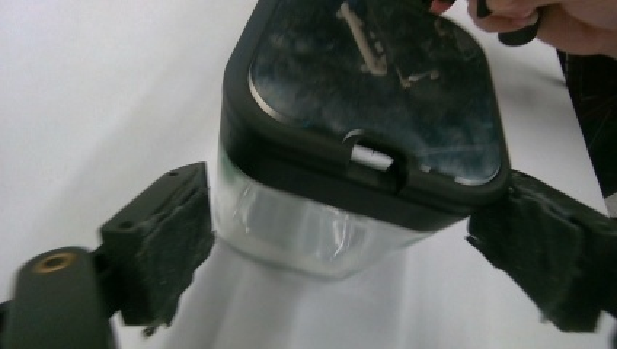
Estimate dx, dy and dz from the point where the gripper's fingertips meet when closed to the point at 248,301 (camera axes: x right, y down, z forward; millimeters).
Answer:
(-34, 49, 14)

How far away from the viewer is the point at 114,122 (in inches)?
5.81

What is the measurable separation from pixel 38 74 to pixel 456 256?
8.85 inches

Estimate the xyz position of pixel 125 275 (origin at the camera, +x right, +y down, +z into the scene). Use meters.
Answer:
(-0.036, 0.020, 0.063)

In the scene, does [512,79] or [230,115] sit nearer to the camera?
[230,115]

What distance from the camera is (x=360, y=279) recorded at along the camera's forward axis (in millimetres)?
143

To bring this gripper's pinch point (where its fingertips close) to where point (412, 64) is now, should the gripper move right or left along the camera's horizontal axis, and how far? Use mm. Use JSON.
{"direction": "right", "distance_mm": 19}

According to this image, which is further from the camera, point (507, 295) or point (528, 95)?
point (528, 95)

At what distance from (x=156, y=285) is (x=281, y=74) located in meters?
0.054

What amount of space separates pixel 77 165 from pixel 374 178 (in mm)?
129

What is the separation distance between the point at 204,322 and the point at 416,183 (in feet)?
0.313

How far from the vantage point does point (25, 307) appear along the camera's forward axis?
50 mm

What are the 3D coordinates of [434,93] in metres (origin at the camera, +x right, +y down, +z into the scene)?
(0.034, -0.022, 0.085)

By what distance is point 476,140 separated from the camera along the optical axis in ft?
0.265

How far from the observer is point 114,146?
14.2cm

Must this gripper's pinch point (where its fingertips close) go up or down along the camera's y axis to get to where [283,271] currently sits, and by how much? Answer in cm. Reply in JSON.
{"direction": "down", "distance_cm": 3.9}

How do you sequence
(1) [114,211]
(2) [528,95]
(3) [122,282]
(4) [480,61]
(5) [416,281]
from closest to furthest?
(3) [122,282], (4) [480,61], (1) [114,211], (5) [416,281], (2) [528,95]

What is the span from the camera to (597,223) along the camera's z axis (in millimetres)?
64

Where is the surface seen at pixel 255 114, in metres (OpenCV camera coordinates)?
(-0.011, -0.013, 0.067)

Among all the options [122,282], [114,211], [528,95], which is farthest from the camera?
[528,95]

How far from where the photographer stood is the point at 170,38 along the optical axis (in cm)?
18.3

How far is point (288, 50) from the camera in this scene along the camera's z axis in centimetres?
7.9

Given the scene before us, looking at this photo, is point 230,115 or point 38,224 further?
point 38,224

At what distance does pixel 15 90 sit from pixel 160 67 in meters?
0.063

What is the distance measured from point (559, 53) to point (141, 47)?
387mm

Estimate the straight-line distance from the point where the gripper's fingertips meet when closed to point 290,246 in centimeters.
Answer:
4.5

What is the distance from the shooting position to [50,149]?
13.3 cm
